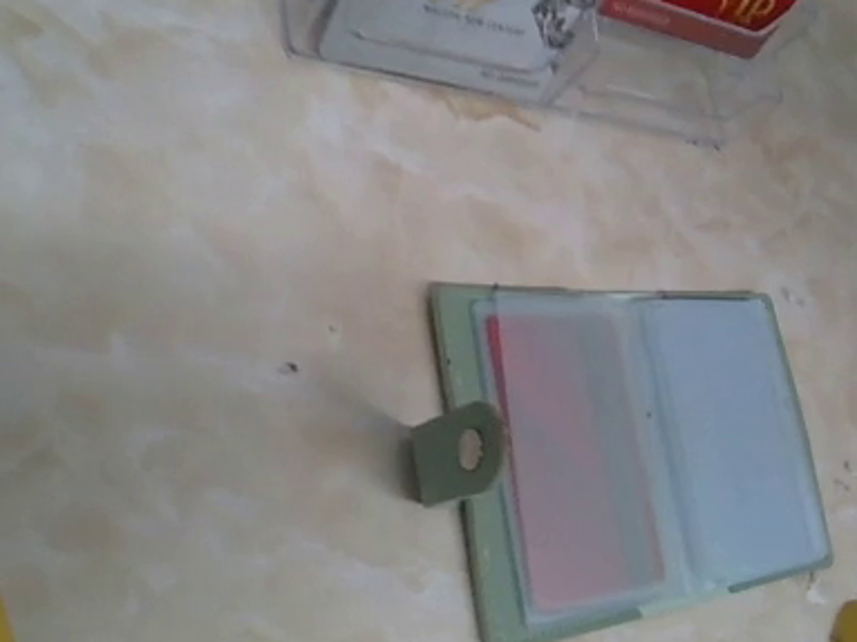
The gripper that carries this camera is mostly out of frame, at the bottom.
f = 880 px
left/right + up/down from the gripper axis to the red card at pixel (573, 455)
It's 4.7 cm right and 8.2 cm down.

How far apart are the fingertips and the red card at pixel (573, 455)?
That's about 17.8 cm.

